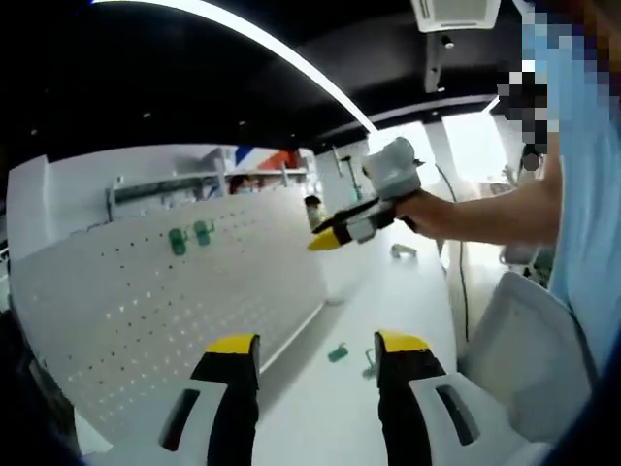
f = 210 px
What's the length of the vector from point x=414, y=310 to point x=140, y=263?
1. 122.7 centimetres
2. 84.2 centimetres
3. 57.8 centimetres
3

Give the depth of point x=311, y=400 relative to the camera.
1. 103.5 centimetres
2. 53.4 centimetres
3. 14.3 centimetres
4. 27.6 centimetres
4

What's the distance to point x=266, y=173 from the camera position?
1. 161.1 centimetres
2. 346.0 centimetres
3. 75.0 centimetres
2

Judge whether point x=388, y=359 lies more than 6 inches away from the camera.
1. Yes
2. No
2

